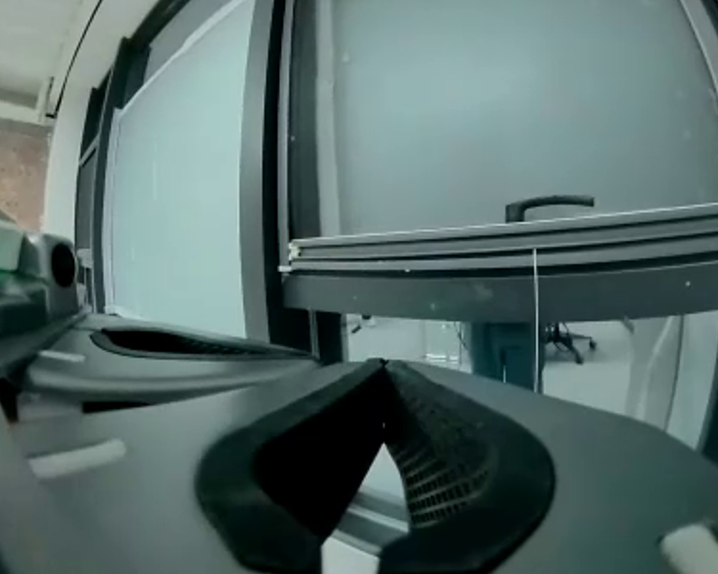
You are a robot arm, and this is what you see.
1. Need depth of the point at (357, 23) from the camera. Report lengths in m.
0.522
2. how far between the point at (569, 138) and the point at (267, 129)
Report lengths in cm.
64.7
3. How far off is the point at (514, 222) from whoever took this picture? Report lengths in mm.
398
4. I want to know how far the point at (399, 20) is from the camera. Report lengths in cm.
46.6
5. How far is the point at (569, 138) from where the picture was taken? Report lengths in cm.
36.8
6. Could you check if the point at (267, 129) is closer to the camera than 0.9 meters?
Yes
